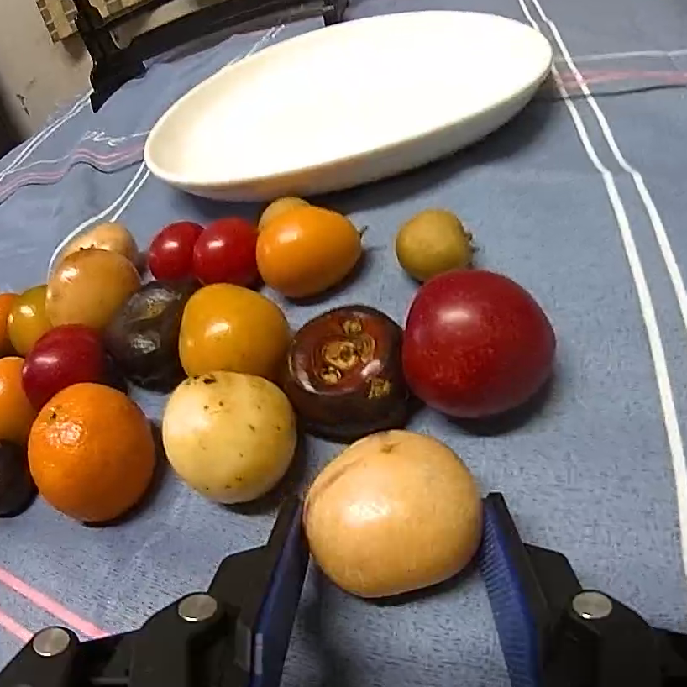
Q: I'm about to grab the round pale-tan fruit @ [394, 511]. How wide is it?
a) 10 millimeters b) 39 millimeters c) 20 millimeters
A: b) 39 millimeters
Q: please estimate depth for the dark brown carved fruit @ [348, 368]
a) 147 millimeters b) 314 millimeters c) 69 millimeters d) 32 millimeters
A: a) 147 millimeters
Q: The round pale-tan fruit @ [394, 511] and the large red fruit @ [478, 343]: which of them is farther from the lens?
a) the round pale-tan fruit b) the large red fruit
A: b) the large red fruit
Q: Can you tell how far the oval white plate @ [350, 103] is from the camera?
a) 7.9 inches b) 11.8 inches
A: b) 11.8 inches
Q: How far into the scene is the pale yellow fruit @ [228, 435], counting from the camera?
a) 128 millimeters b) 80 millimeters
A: a) 128 millimeters
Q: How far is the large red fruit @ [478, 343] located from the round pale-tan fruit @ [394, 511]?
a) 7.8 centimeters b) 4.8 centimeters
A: b) 4.8 centimeters
